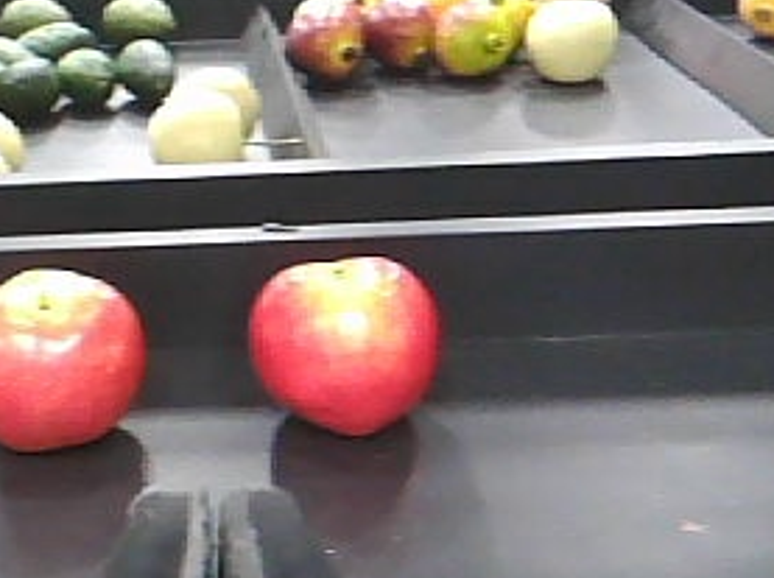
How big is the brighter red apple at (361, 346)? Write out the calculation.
Actual span ≈ 9.8 cm
Edge pixels: (250, 346), (440, 346)
Span in pixels = 440 - 250 = 190 px
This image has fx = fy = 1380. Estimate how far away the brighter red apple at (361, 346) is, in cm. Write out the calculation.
Distance from the camera = focal length * actual span / span in pixels = 1380 * 9.8 / 190 = 71.2 cm
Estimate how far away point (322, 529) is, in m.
0.646
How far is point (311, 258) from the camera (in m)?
0.806
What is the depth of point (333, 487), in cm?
68.1
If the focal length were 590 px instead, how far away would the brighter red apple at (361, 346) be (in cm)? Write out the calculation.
Distance from the camera = focal length * actual span / span in pixels = 590 * 9.8 / 190 = 30.4 cm
